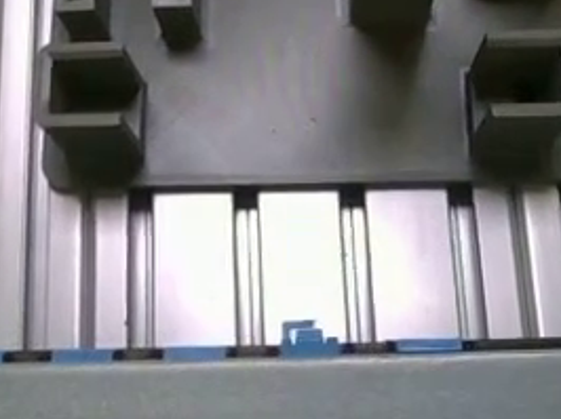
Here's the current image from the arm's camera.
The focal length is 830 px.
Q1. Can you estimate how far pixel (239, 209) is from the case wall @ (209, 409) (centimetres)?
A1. 19.4 cm.

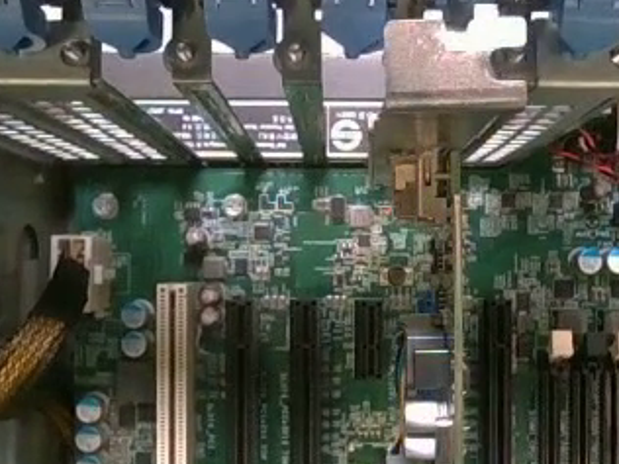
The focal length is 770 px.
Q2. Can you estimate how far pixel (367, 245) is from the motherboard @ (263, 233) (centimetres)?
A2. 3.4 cm.

